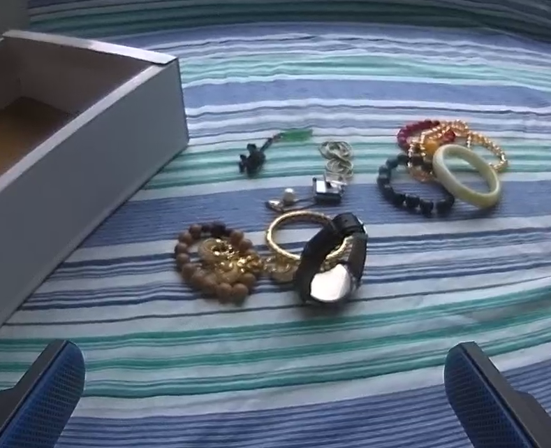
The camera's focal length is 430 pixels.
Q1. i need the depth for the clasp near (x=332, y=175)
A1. 40.4 centimetres

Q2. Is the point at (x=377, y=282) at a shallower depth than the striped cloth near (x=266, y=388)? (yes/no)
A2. no

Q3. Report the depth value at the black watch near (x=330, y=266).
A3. 31.2 centimetres

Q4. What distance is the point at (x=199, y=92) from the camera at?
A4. 51.9 centimetres

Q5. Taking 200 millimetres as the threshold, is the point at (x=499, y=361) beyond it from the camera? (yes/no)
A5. yes

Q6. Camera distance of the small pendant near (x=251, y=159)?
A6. 41.6 centimetres

